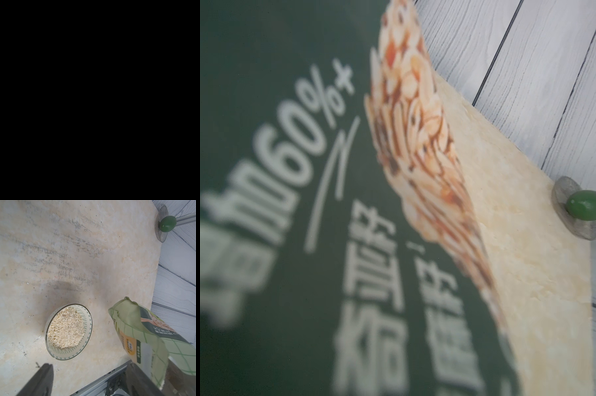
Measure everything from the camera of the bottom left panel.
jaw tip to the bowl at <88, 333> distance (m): 0.202
